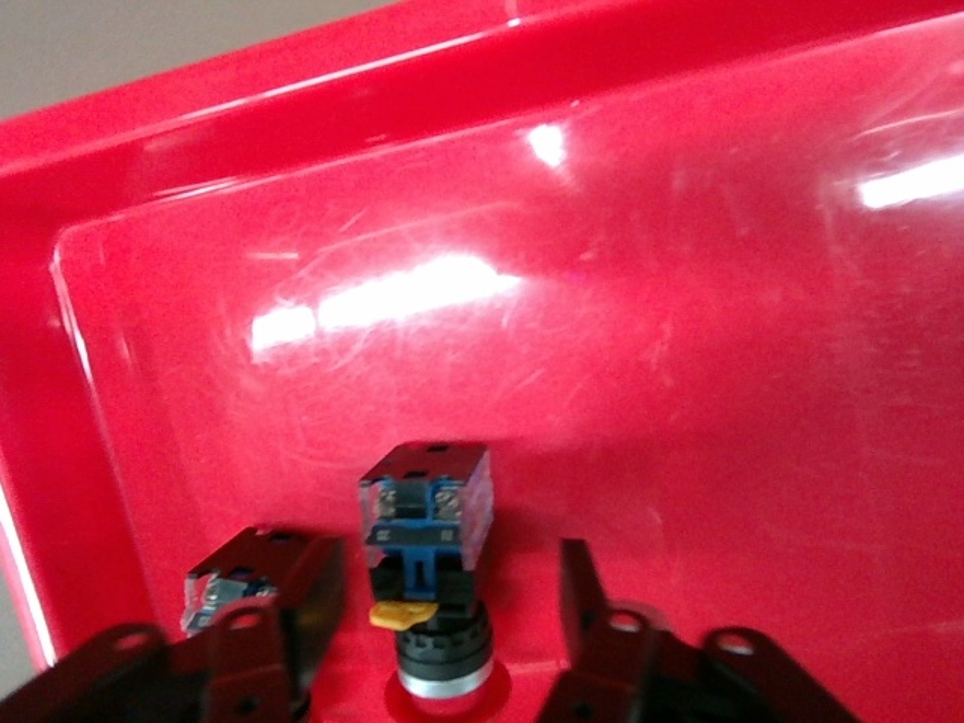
How far forward, along the gripper's axis, is the red tray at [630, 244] from the tips of the jaws? [inches]
0.3

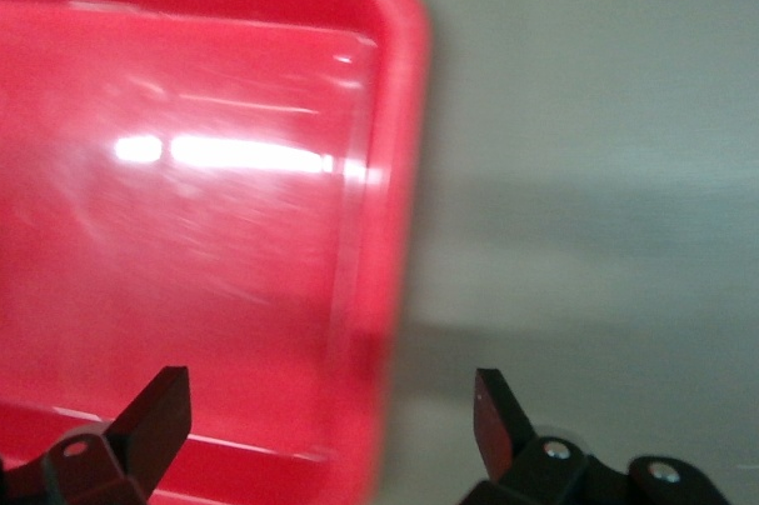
How far forward, along the gripper's axis, is the red tray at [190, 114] from the tips of the jaws? [inches]
3.5

